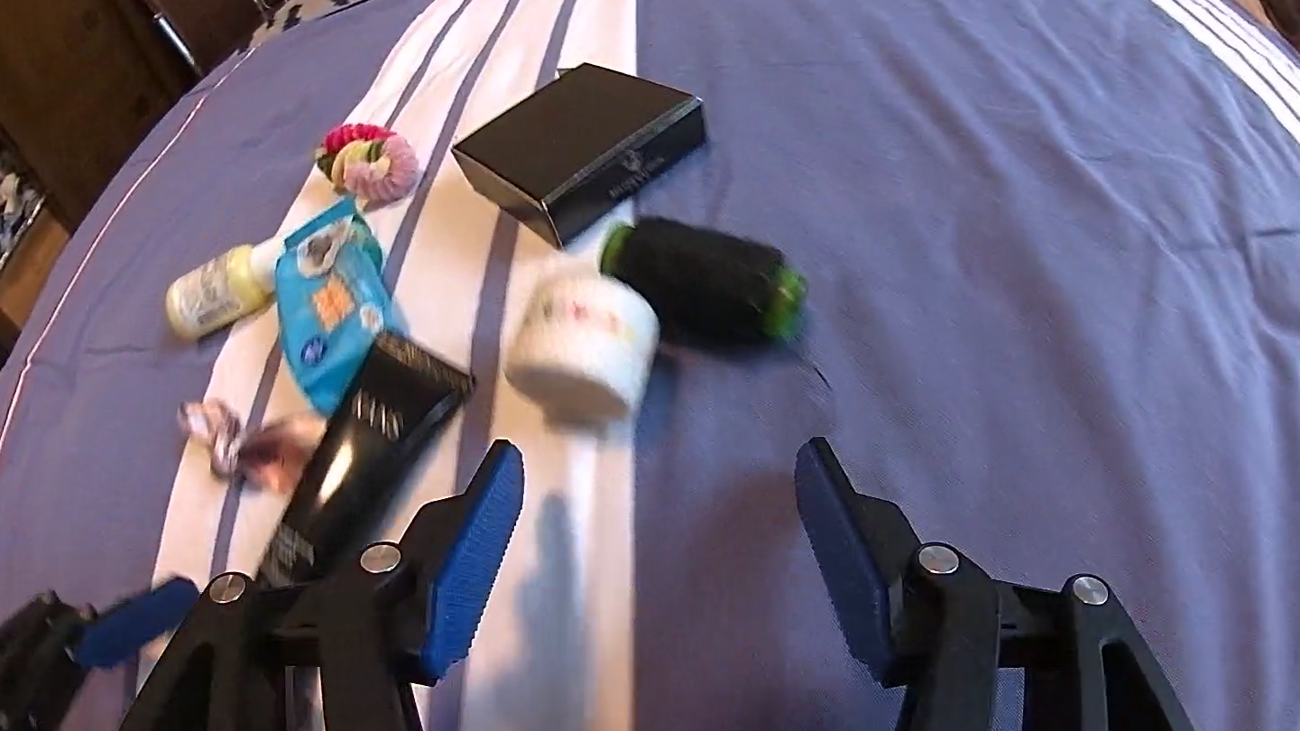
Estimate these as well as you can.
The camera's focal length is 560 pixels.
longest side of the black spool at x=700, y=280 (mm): 56
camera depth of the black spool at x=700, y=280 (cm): 14
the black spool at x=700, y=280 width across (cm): 3
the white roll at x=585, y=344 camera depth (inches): 5
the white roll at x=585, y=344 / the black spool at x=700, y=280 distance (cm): 3
